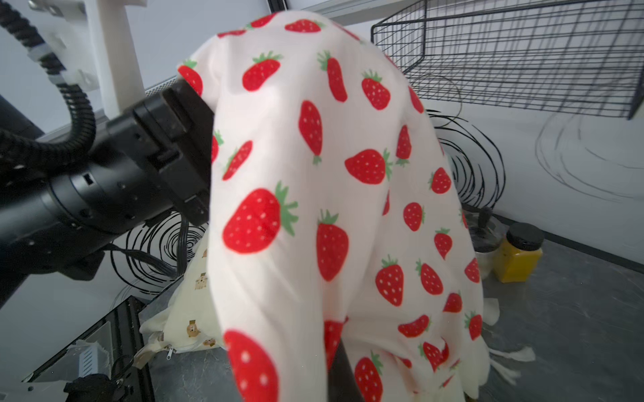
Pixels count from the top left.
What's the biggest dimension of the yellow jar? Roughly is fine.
about 4 in
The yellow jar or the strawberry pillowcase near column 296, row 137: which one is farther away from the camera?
the yellow jar
